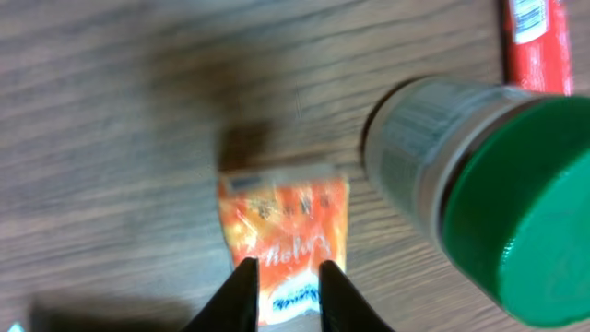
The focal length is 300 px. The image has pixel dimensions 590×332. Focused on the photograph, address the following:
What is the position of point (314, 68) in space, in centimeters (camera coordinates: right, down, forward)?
(1.0, -4.1, 12.9)

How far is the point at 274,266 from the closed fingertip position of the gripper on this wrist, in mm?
26

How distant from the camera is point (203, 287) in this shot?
0.160m

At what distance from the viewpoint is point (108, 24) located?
0.107 m

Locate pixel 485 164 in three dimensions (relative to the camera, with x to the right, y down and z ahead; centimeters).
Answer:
(5.5, 0.0, 8.5)

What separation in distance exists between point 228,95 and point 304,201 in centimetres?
5.5

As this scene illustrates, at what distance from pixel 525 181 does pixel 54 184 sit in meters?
0.165

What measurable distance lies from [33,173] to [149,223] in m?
0.049

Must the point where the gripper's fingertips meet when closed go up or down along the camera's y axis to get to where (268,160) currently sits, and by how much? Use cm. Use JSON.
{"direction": "up", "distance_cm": 3.7}

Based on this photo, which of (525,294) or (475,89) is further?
(475,89)

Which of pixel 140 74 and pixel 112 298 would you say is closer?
pixel 140 74

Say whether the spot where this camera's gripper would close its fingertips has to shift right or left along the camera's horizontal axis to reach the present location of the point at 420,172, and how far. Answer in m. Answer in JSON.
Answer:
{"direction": "right", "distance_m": 0.046}

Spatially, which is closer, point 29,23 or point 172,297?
point 29,23

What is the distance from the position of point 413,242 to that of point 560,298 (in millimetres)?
94

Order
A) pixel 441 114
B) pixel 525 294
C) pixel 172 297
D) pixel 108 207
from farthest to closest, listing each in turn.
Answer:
pixel 172 297 > pixel 108 207 > pixel 441 114 > pixel 525 294

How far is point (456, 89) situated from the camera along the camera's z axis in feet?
0.370

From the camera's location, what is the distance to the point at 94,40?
10.7cm

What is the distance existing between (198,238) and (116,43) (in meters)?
0.092

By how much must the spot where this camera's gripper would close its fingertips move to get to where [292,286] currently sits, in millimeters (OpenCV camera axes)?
(0, 19, 36)

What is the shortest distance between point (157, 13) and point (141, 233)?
9.6 centimetres

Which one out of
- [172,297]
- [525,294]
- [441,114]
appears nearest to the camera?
[525,294]

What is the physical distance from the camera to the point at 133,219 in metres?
0.137

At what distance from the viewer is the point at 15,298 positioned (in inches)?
5.46

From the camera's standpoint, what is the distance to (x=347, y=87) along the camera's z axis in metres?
0.135

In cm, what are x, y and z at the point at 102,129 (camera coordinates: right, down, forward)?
(-7.6, -1.4, 11.9)

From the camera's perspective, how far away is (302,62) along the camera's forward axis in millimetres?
127

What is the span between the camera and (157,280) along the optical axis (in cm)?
15.2
